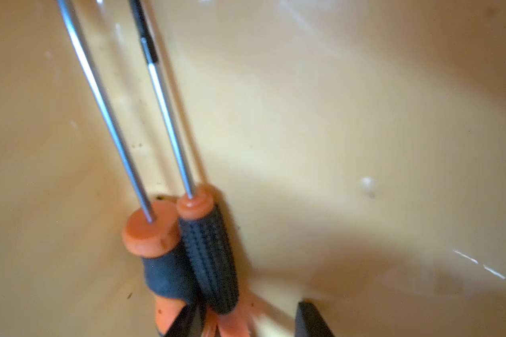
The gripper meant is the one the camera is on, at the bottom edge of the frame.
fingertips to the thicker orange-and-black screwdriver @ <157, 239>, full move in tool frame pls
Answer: left: 3.0 cm, up: 2.9 cm, forward: 0.6 cm
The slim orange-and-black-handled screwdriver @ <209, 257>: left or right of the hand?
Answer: left
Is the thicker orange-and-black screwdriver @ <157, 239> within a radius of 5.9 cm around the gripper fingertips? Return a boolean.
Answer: true
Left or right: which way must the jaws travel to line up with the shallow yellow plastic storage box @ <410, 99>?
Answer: right
